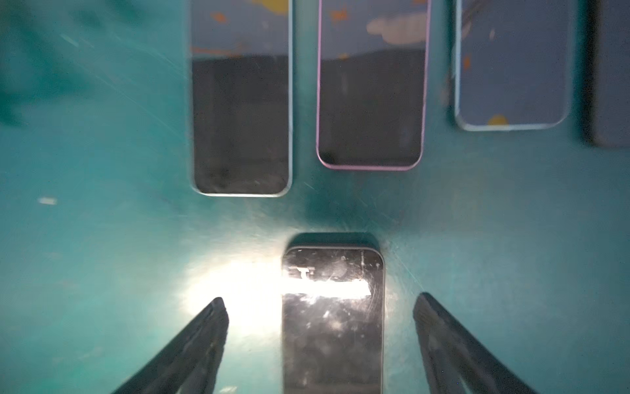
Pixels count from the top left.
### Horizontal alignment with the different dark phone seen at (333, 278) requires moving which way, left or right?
Right

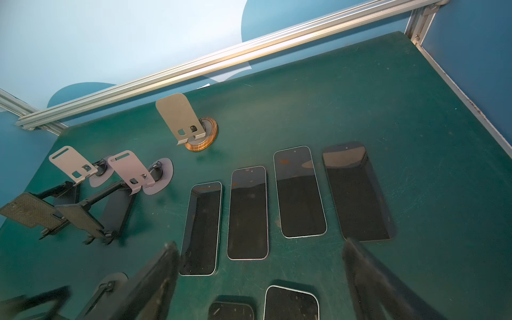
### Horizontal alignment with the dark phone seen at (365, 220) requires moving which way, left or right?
Right

